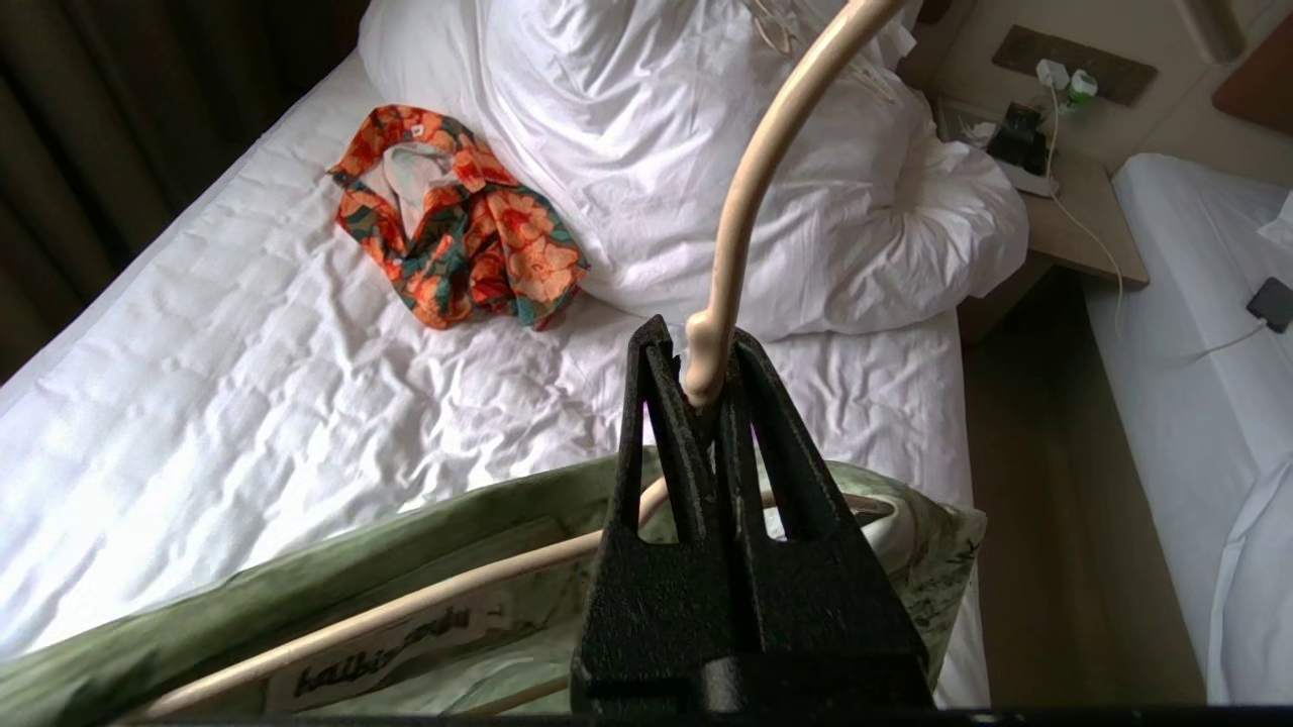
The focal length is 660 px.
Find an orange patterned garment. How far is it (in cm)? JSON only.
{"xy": [460, 230], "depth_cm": 85.4}
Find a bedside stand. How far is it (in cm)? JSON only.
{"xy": [1062, 245], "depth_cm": 139.7}
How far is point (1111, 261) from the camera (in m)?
1.40
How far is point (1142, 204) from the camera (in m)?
1.48
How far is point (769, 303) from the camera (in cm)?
91.0
